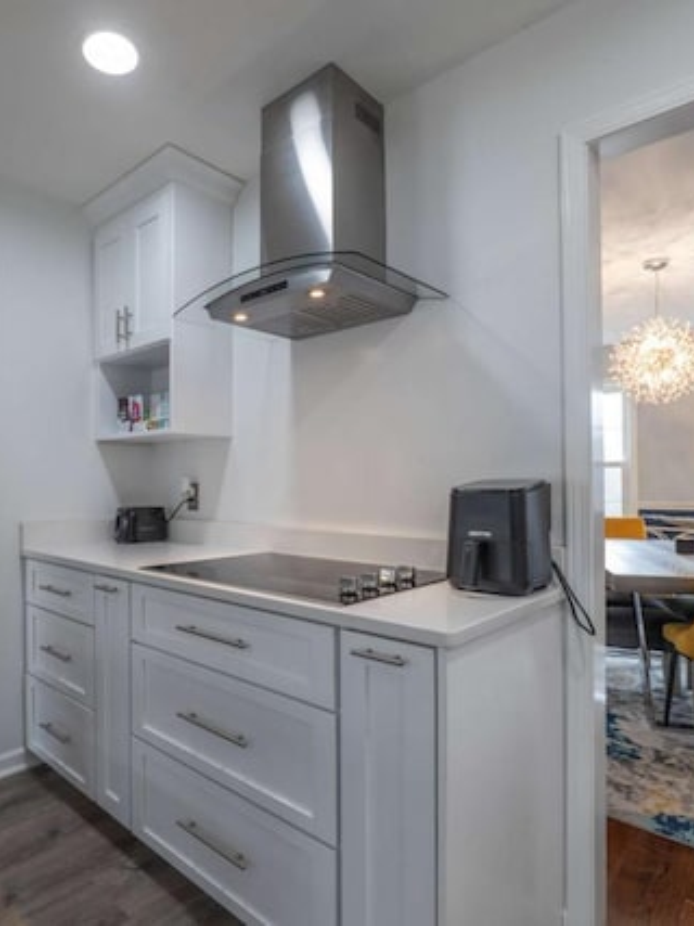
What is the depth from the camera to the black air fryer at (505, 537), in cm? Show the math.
Edge pixels: (499, 479), (499, 595)
Physical size across the line of sight ≈ 27.1 cm
Apparent size = 595 − 479 = 116 px
Focal length ≈ 580 px
Distance = focal length × physical size ÷ apparent size = 580 × 27.1 ÷ 116 = 135.5 cm
